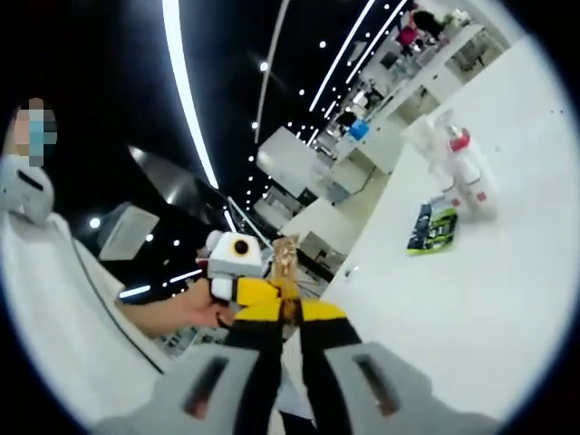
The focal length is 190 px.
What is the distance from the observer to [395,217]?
500 millimetres

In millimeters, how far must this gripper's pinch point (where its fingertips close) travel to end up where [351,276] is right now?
406

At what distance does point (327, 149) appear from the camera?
16.008 feet

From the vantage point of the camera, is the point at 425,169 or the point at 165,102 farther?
the point at 165,102

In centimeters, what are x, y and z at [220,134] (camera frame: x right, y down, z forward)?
(-130.7, -150.0, 315.5)

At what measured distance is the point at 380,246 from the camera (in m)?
0.467

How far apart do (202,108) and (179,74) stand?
115.4 cm

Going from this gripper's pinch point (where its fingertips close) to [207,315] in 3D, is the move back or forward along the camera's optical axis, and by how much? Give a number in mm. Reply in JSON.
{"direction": "forward", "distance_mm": 129}

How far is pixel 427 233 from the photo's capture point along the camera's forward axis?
0.314m

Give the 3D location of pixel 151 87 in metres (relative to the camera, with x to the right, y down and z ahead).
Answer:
(-1.535, -1.409, 1.302)

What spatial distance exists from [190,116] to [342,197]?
138.61 inches

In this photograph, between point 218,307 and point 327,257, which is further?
point 327,257

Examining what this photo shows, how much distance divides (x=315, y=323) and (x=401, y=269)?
0.336 metres

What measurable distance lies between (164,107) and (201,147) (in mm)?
929

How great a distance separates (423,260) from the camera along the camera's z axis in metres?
0.288

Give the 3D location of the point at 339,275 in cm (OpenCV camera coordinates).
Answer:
(14.9, 18.5, 54.8)

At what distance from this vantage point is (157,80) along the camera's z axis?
4.209ft

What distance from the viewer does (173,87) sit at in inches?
60.98

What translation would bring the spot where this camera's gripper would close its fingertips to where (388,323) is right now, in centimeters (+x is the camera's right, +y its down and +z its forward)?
(15.5, 13.1, 12.5)

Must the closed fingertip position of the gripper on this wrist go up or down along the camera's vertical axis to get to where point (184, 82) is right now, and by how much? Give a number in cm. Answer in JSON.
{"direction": "up", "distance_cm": 137.3}

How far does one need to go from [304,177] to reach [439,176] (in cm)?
447.8

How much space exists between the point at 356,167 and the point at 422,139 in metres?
3.673

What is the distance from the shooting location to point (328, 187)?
14.660ft

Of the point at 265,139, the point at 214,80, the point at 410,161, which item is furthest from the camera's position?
the point at 265,139

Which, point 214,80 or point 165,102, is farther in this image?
point 214,80

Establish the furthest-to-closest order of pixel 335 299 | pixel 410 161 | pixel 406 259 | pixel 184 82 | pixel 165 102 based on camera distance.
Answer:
pixel 165 102 → pixel 184 82 → pixel 410 161 → pixel 335 299 → pixel 406 259

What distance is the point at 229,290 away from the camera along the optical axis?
0.207 meters
